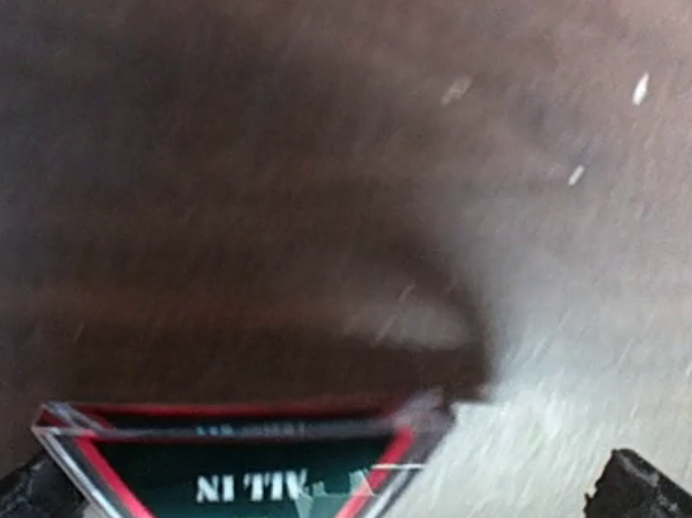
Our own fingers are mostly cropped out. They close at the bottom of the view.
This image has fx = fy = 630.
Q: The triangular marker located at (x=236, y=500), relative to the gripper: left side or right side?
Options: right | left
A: left
